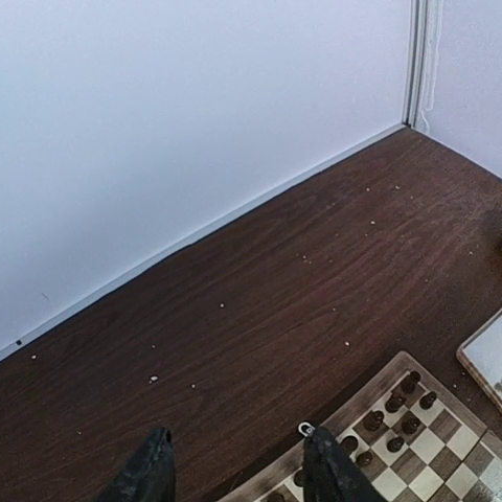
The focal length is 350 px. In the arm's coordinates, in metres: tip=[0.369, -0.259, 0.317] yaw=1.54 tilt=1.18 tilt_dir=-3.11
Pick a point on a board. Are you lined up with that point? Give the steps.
Board: pixel (452, 460)
Where the gripper would land, going straight down: below the image
Error right in the image ≈ 0.186 m
Error up in the image ≈ 0.015 m
Image right, in the arm's axes = (cos(yaw), sin(yaw)) = (cos(1.54), sin(1.54)) = (0.031, 1.000)
Image up, in the arm's axes = (-sin(yaw), cos(yaw)) = (-1.000, 0.031)
Move = error right × image right + error up × image up = 0.186 × (0.031, 1.000) + 0.015 × (-1.000, 0.031) = (-0.009, 0.186) m
New position = tip + move = (0.369, -0.259) + (-0.009, 0.186) = (0.360, -0.073) m
Length of the move = √((-0.009)² + 0.186²) = 0.186 m
Lined up (within 0.02 m)? 0.186 ≥ 0.02, so no
